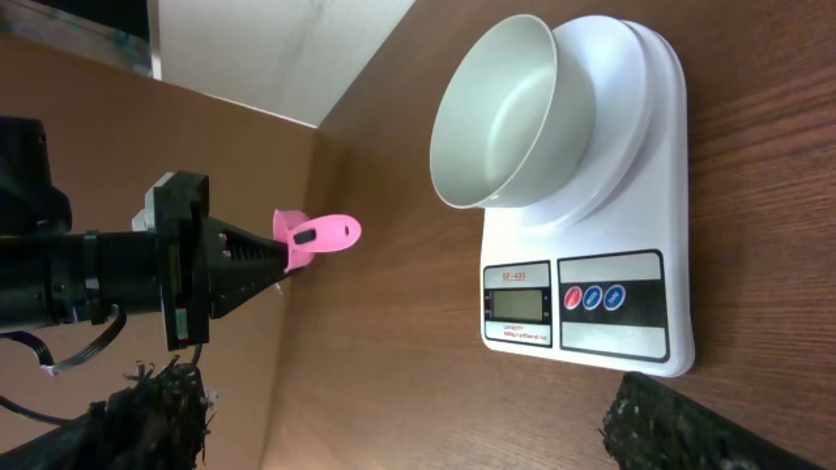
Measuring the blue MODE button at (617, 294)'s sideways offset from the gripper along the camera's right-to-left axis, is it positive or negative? Negative
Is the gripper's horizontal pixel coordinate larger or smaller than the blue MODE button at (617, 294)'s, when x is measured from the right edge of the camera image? Larger
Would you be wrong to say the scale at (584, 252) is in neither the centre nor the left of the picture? No
